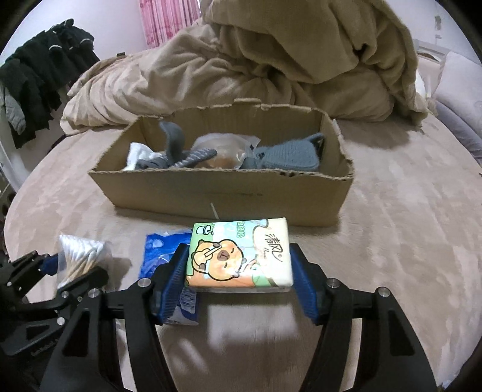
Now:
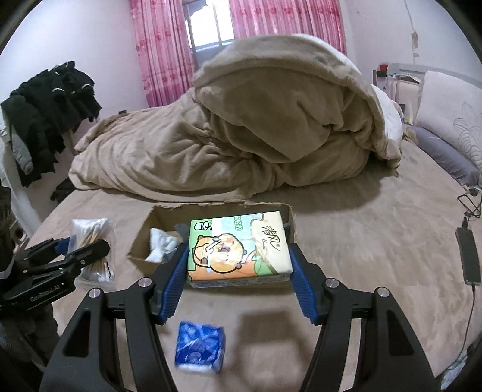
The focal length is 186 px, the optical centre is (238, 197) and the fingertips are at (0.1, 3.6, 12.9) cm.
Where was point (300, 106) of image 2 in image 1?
[332, 10]
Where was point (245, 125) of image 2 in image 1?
[264, 27]
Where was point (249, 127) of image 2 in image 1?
[268, 27]
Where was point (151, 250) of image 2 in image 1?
[127, 165]
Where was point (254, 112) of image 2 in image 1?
[277, 9]
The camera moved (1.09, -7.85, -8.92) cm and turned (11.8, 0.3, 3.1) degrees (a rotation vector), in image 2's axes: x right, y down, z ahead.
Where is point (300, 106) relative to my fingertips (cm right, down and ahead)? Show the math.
Same point in image 1: (332, 10)
Lens distortion: too large to triangulate
Depth ≈ 26.2 cm
Right of the camera ≈ 10.1 cm
Down from the camera ≈ -14.6 cm
Offset = (right, down, depth) - fingertips = (10.1, -14.6, 26.2) - (0.1, 3.6, 12.9) = (10.0, -18.2, 13.3) cm
If I closed now, would that point be between the fingertips? no
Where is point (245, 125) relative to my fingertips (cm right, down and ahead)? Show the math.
Same point in image 1: (264, 27)
Lens distortion: too large to triangulate
Depth ≈ 32.2 cm
Right of the camera ≈ 1.4 cm
Down from the camera ≈ -13.1 cm
Offset = (right, down, depth) - fingertips = (1.4, -13.1, 32.2) - (0.1, 3.6, 12.9) = (1.3, -16.7, 19.3) cm
If I closed now, would that point be between the fingertips? no
